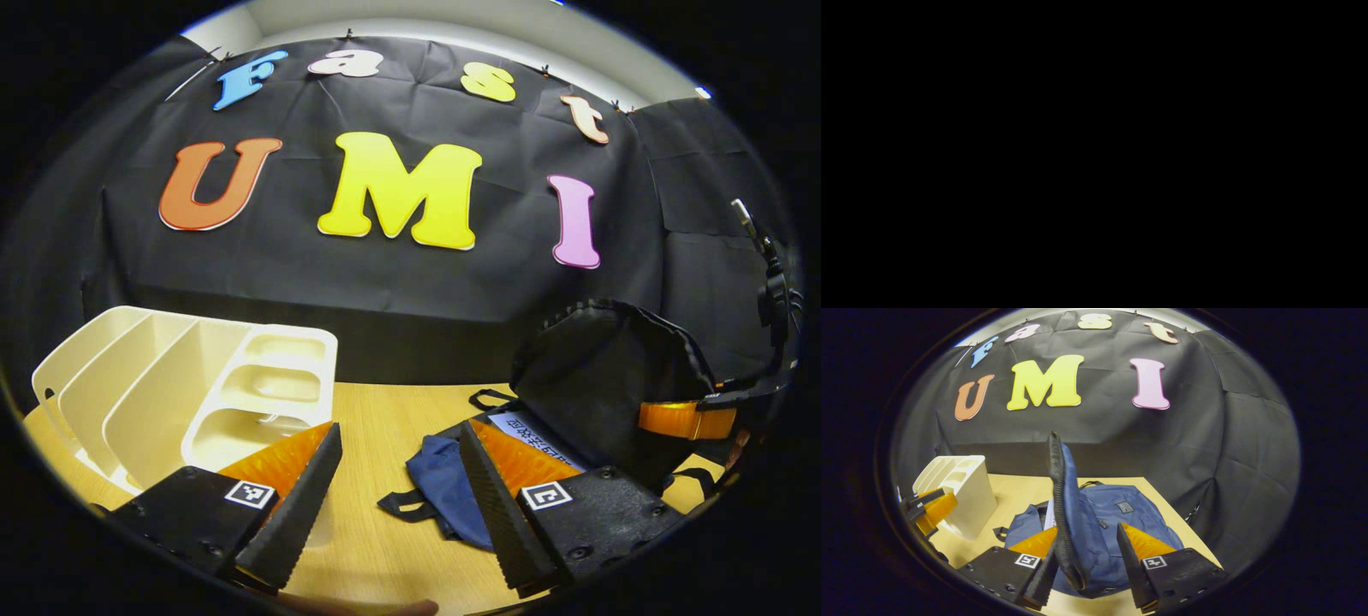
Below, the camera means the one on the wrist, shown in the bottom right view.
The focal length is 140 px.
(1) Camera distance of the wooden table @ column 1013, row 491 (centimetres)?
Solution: The camera is separated from the wooden table @ column 1013, row 491 by 49.4 cm.
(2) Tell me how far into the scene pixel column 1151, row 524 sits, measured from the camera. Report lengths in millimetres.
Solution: Measured from the camera, pixel column 1151, row 524 is 280 mm away.
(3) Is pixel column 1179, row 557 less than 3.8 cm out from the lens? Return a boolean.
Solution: false
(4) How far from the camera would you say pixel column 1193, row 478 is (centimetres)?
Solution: Pixel column 1193, row 478 sits 61.8 cm from the camera.
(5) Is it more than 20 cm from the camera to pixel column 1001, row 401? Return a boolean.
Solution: true
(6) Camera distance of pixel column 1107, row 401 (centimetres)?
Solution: From where the picture was taken, pixel column 1107, row 401 is about 49.0 cm away.
